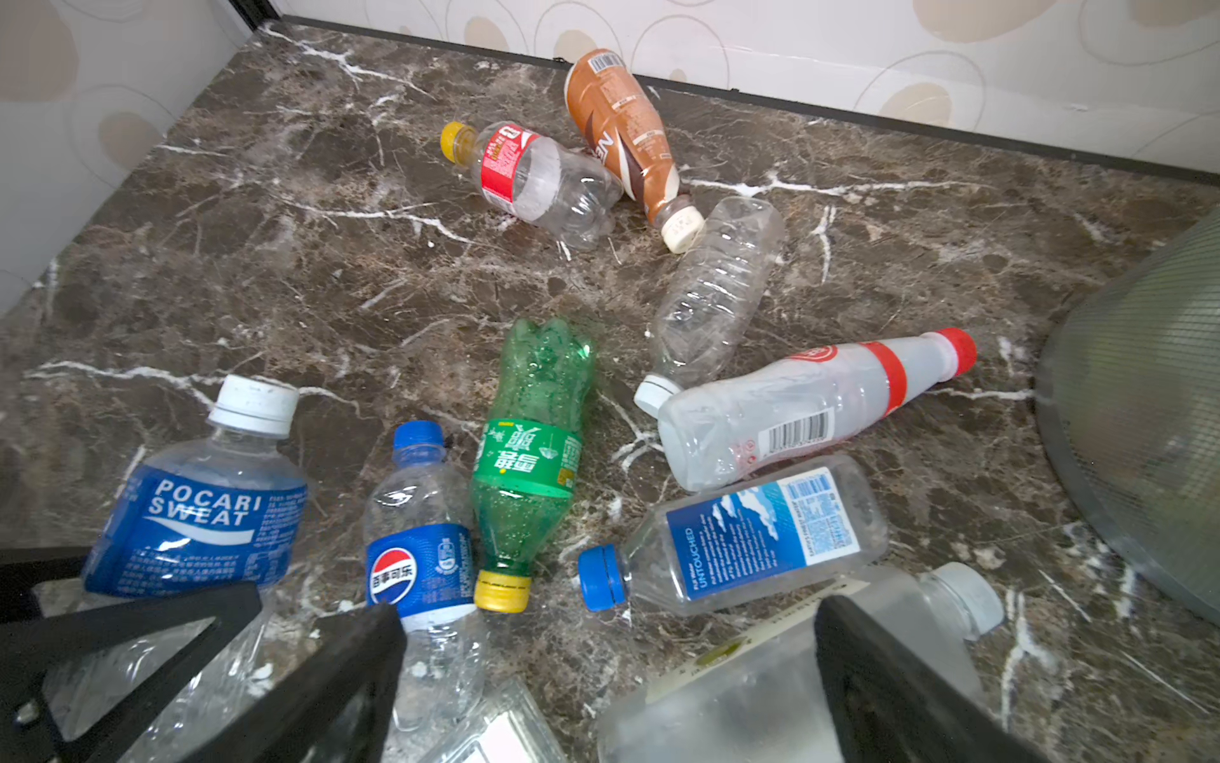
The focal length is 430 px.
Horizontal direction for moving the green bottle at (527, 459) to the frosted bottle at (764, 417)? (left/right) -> Right.
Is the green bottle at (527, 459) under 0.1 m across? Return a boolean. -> True
